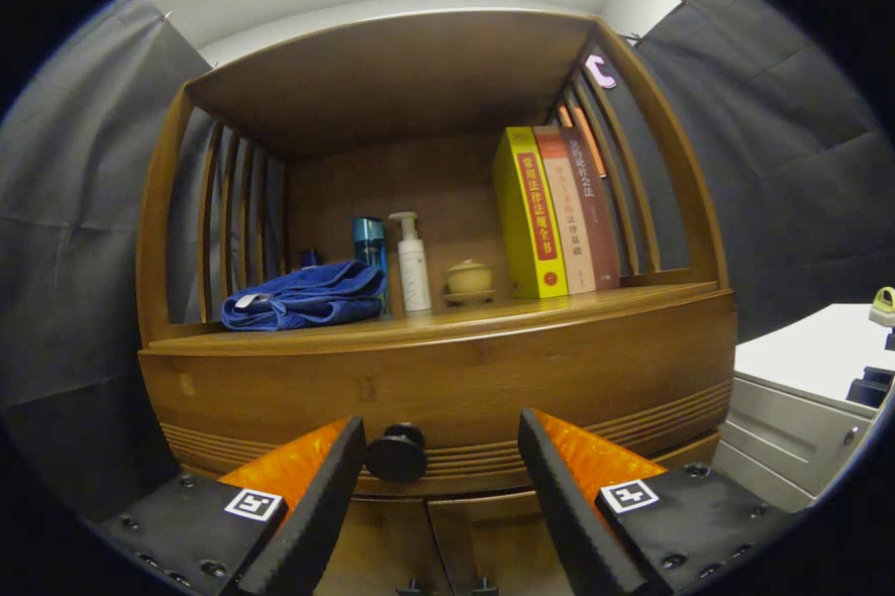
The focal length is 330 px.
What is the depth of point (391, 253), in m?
0.58
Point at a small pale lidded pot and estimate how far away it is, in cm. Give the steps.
Pixel: (469, 279)
Edges: (445, 284), (493, 280)
Size in the image = √((493 − 445)² + (284 − 280)²) = 48 px
Actual size ≈ 7.6 cm
Distance = focal length × actual size ÷ size in the image = 330 × 7.6 ÷ 48 = 52.2 cm
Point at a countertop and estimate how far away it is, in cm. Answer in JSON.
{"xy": [431, 324], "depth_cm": 23.6}
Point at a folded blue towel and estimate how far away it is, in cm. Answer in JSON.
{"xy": [305, 296], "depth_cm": 33.8}
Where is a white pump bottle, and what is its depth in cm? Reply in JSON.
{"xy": [412, 261], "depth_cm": 55.0}
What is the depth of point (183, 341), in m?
0.27
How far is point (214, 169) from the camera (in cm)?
38.8
